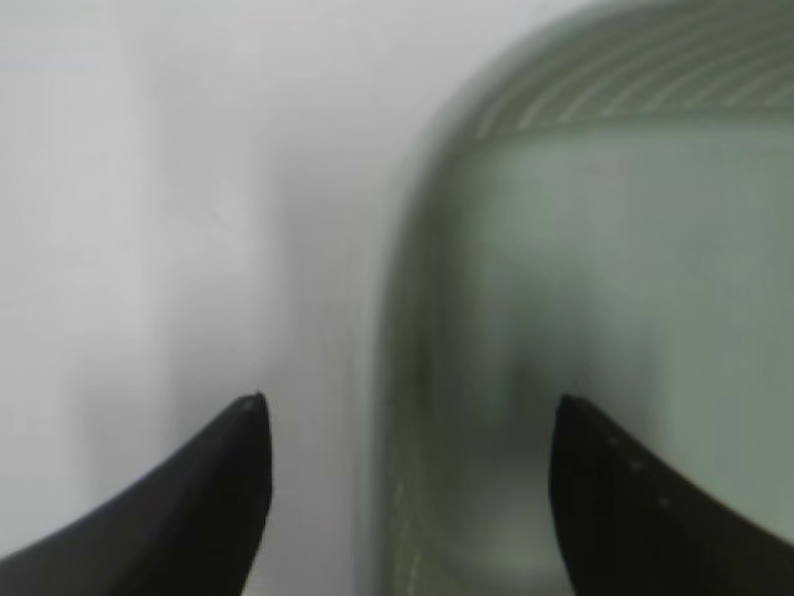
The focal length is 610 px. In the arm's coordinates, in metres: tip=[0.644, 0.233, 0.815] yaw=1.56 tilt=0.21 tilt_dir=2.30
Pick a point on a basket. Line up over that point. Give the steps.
Basket: at (596, 275)
Going straight down, the gripper lands at: (386, 374)
Offset right in the picture ≈ 0.051 m
Offset up in the picture ≈ 0.028 m
Picture right, in the arm's axes = (cos(yaw), sin(yaw)) = (cos(1.56), sin(1.56)) = (0.011, 1.000)
Picture up, in the arm's axes = (-sin(yaw), cos(yaw)) = (-1.000, 0.011)
Move = offset right × picture right + offset up × picture up = 0.051 × (0.011, 1.000) + 0.028 × (-1.000, 0.011) = (-0.027, 0.051) m
Goal = tip + move = (0.644, 0.233) + (-0.027, 0.051) = (0.617, 0.284) m
Distance to move = √((-0.027)² + 0.051²) = 0.058 m
Lined up already (within 0.02 m)? 0.058 ≥ 0.02, so no
